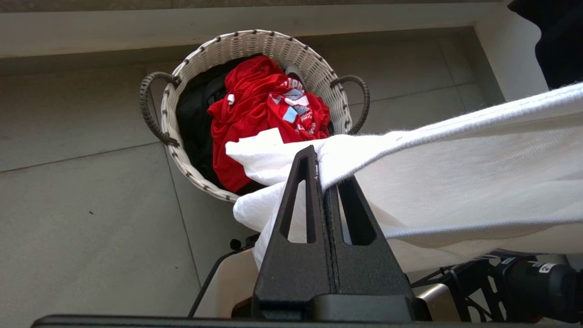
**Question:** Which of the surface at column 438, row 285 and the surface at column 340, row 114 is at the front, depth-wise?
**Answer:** The surface at column 438, row 285

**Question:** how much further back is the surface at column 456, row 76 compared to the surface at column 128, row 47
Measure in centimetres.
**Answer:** 50.4 cm

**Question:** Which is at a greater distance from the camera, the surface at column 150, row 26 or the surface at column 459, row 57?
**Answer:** The surface at column 459, row 57

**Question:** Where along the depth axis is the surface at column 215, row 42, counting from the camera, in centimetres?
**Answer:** 60.7 cm

